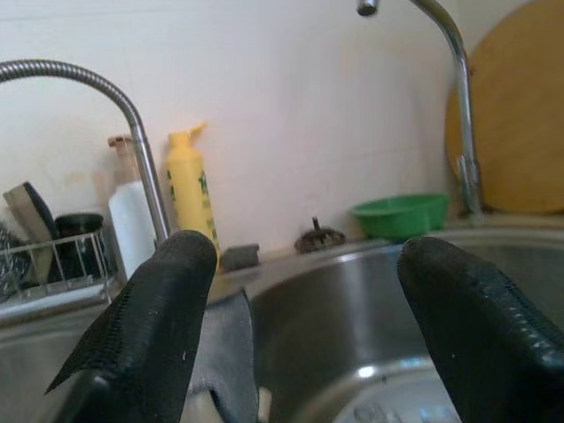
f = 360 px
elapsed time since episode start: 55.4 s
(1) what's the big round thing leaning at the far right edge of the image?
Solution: It looks like a round wooden board leaning against the wall.
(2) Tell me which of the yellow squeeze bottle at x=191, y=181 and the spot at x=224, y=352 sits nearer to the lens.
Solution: The spot at x=224, y=352.
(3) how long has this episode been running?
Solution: 55.4 s
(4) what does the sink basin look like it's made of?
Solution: shiny metal, likely stainless steel
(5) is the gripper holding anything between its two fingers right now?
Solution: No, the space between the fingers is empty.
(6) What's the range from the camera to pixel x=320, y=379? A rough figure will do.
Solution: 44 cm.
